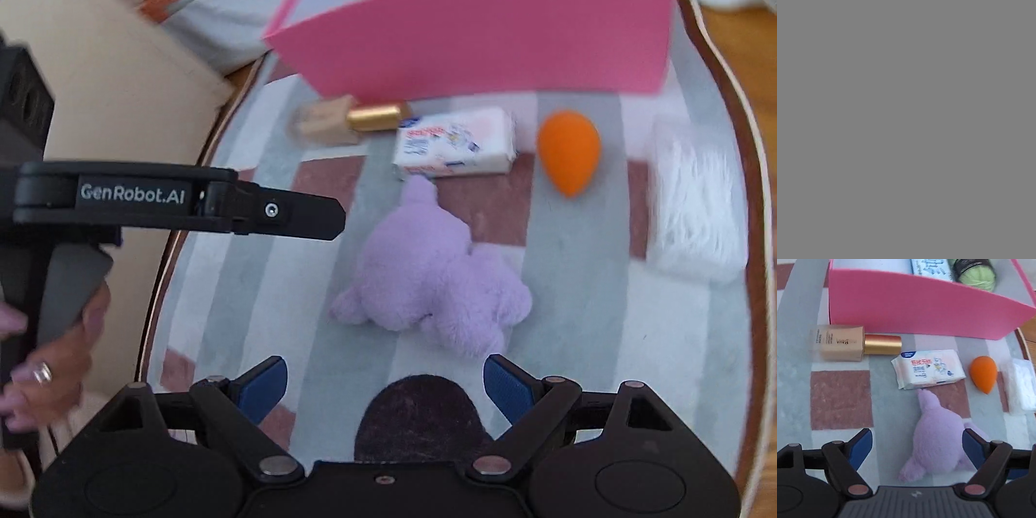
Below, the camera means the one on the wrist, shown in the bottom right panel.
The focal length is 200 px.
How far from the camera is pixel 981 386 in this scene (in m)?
0.26

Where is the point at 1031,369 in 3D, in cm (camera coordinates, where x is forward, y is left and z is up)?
(29.3, -21.5, 3.3)

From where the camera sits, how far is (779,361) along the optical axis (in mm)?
207

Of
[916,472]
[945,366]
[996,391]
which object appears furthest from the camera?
[996,391]

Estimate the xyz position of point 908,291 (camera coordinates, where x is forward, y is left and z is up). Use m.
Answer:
(0.182, -0.001, 0.097)

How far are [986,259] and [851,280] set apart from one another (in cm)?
25.8

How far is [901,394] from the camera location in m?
0.24

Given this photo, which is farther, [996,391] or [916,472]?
[996,391]

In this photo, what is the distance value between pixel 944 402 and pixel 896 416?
0.222 ft

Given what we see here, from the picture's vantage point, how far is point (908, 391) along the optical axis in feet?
0.81

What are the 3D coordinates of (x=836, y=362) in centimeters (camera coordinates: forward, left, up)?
(22.9, 8.6, 3.1)

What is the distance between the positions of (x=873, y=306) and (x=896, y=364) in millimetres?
78

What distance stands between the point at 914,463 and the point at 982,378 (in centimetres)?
14.6

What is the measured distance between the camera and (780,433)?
186 mm

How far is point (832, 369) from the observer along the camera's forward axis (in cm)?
22.6

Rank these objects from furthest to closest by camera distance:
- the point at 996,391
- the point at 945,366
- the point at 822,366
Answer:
the point at 996,391, the point at 945,366, the point at 822,366

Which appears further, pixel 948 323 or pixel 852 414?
pixel 948 323

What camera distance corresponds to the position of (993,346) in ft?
1.05

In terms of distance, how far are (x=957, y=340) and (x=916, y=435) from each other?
168 mm

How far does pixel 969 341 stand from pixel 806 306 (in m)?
0.26

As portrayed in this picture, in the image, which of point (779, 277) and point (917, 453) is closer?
point (917, 453)

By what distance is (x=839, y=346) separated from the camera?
205 millimetres

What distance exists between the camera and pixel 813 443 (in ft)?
0.64
